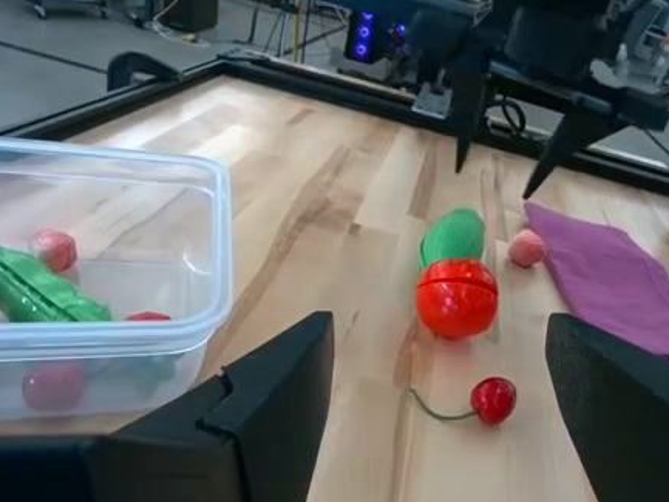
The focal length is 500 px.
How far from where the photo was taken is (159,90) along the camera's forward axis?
1.732 feet

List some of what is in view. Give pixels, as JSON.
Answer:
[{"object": "tupperware", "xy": [217, 209]}]

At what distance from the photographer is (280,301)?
0.308m

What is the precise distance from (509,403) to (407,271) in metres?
0.129

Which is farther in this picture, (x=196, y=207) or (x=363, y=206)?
(x=363, y=206)

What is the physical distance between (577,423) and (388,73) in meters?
2.275

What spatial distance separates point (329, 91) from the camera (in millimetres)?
620

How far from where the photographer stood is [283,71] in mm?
646

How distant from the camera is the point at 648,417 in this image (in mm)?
65

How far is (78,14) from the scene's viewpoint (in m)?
2.353

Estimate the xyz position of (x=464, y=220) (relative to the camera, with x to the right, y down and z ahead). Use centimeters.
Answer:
(9.7, -2.3, 36.5)

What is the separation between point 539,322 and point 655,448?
0.285m

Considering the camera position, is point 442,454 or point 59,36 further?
point 59,36

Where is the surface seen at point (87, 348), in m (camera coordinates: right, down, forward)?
(-0.095, 0.038, 0.207)

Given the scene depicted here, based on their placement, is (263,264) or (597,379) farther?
(263,264)

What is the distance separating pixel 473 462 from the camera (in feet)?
0.768

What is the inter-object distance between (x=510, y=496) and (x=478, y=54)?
0.870 feet

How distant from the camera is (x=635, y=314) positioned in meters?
0.342
